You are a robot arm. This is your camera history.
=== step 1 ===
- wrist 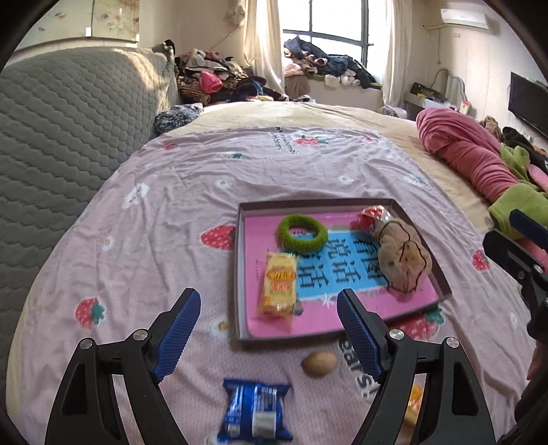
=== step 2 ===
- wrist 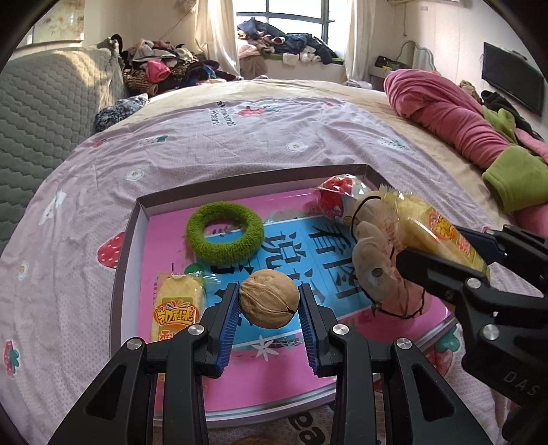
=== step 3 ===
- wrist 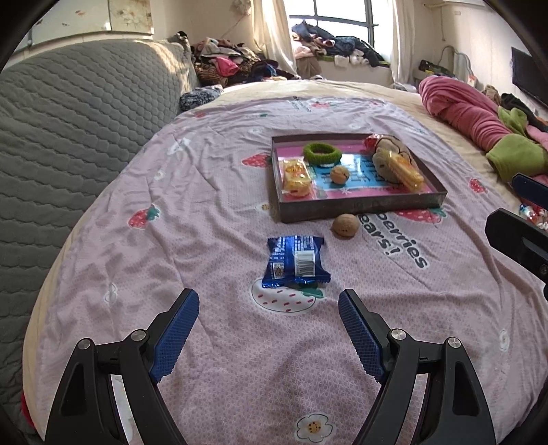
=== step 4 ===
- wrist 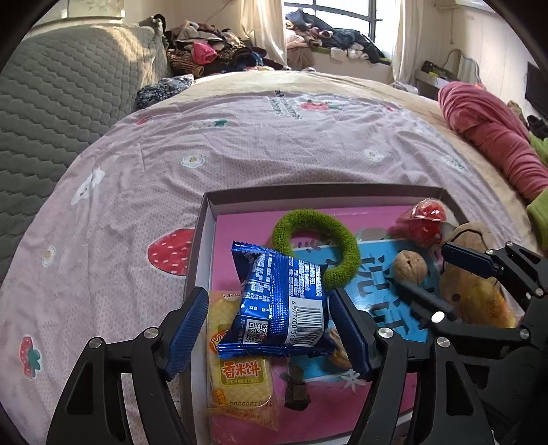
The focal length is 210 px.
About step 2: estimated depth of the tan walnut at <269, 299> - 10.1 cm
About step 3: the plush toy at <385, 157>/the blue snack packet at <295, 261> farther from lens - the plush toy
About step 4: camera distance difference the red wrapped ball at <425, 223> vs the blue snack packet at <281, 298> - 4.6 cm
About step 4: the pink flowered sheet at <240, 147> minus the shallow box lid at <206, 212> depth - 10.1 cm
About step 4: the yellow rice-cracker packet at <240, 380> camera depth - 10.3 cm
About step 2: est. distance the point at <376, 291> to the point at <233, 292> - 11.4 cm
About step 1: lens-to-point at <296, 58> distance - 189.3 cm
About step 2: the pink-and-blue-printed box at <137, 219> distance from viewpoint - 19.9 cm
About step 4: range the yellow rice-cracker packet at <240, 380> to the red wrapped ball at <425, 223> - 19.8 cm
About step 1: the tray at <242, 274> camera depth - 27.8 cm
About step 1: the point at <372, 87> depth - 205.9 cm
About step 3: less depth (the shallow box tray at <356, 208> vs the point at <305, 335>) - the point at <305, 335>
